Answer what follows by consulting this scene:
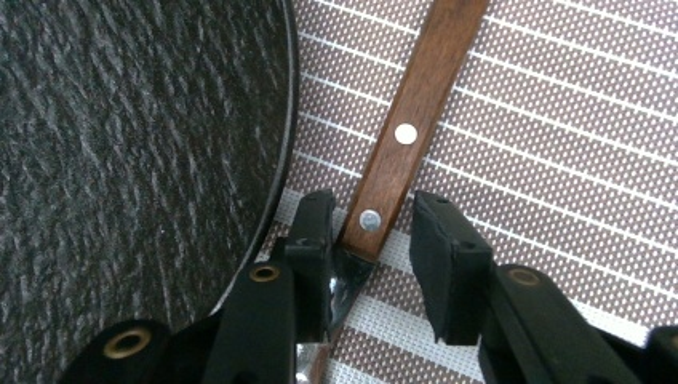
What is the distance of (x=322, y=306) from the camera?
0.07 meters

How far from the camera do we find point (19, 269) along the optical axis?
0.11m

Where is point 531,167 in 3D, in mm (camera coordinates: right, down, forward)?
(61, -8, 110)

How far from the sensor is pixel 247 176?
0.09 meters

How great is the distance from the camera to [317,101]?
116 millimetres

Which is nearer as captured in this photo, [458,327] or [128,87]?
[458,327]

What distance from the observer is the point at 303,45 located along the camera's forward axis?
11.8 cm

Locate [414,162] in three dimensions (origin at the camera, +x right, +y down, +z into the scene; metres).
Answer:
(0.019, -0.007, 0.086)

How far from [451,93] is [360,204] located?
0.05 m

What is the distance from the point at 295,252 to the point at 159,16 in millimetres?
90

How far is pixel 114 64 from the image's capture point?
0.11 metres

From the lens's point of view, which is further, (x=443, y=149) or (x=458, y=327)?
(x=443, y=149)

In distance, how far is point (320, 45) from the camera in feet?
0.38

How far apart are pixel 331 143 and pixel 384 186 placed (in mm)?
35

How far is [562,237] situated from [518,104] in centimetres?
4.4

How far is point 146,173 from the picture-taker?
10.5cm
